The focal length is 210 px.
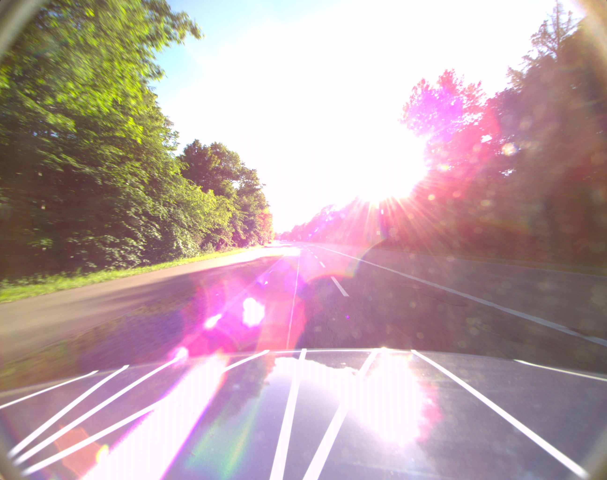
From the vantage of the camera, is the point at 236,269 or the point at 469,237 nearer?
the point at 236,269

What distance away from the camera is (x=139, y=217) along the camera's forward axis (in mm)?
10300

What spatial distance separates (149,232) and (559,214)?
24577mm

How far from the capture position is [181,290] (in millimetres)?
7265

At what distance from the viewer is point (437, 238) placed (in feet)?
78.5

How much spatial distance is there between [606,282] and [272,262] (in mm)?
15024

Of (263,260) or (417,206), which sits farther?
(417,206)

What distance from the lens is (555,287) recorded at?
21.3 ft

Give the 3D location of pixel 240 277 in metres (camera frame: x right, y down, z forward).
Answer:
(-2.90, 1.58, 9.65)

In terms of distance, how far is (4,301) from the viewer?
5.70 metres

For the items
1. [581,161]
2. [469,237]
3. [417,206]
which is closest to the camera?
[581,161]

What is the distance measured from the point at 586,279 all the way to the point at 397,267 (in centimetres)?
627

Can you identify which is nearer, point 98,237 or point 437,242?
point 98,237

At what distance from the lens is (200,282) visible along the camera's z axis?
8673 mm

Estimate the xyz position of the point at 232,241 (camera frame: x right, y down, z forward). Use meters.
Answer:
(-10.30, -0.15, 30.26)

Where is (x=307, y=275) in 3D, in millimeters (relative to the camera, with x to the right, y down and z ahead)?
(128, 1531, 9903)

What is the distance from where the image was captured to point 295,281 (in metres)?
8.61

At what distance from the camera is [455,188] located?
19.5 meters

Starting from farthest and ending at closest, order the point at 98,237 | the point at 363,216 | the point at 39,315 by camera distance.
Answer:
the point at 363,216
the point at 98,237
the point at 39,315

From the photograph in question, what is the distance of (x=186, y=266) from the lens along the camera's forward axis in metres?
13.6

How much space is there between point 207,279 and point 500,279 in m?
11.5

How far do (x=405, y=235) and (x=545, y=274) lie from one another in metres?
27.5

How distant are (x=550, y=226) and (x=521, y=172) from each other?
5.65 meters
